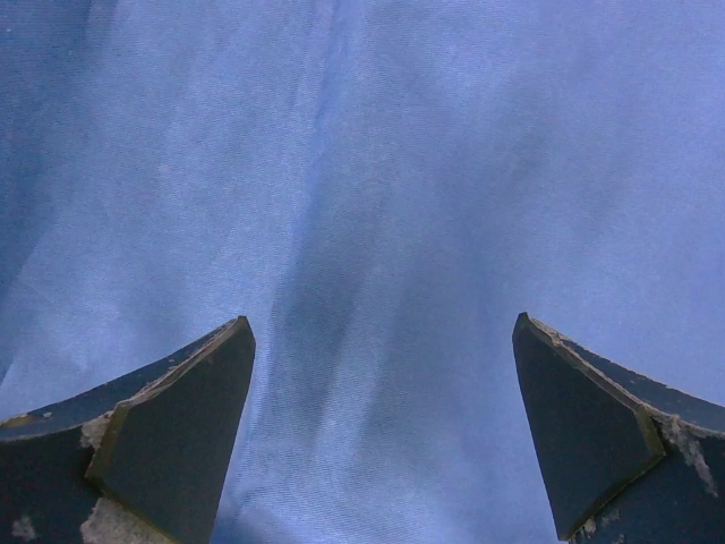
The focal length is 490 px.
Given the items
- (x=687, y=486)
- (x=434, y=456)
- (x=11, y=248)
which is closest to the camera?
(x=687, y=486)

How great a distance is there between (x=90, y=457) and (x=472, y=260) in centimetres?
15.1

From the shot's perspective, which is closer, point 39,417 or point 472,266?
point 39,417

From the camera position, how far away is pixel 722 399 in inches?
8.20

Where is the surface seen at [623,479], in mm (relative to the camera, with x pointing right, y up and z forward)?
(43, -35, 79)

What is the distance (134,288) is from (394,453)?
0.12 m

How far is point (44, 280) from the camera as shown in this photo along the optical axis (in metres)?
0.17

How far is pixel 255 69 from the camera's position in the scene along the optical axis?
0.580ft

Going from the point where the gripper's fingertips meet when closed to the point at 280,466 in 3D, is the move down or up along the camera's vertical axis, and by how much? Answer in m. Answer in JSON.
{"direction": "down", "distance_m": 0.058}

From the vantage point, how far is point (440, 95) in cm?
18.6

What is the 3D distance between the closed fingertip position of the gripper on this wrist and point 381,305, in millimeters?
41

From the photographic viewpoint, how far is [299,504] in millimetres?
193

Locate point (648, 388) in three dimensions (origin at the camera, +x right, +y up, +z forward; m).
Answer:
(0.053, -0.022, 0.088)

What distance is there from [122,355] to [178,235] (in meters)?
0.05

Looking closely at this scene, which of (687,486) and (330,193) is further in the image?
(330,193)

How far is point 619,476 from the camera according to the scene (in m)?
0.08

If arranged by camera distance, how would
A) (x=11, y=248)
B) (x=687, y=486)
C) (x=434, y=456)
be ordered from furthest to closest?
1. (x=434, y=456)
2. (x=11, y=248)
3. (x=687, y=486)

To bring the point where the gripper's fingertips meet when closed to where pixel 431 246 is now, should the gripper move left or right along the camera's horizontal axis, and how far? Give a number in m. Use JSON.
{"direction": "right", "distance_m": 0.021}

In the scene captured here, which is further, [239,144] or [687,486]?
[239,144]

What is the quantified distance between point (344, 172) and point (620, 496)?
5.42 inches

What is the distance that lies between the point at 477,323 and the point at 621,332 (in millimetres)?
65

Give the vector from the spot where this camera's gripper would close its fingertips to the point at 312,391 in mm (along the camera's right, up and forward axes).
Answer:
(-25, -29, 40)

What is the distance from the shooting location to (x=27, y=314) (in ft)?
0.57

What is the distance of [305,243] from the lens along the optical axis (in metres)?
0.18

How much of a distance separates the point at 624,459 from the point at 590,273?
135 millimetres

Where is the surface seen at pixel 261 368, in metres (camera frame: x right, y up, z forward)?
(-0.038, -0.037, 0.187)

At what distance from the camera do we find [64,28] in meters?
0.17
